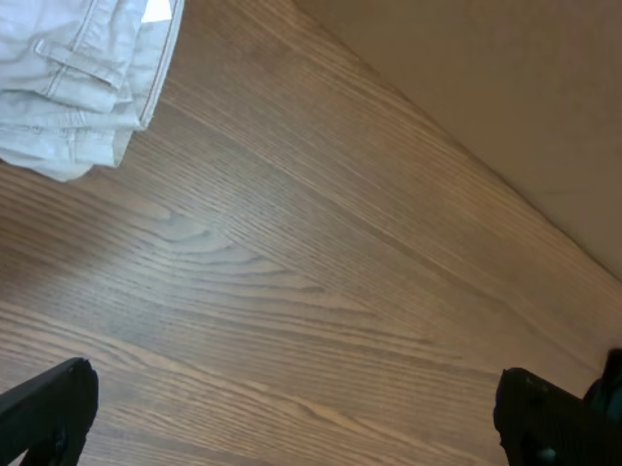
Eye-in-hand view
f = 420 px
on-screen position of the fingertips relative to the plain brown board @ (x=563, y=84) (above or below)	below
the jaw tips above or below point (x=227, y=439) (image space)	above
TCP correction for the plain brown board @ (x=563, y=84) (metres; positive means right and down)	+0.246, -0.027
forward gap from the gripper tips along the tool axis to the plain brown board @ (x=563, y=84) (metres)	0.339
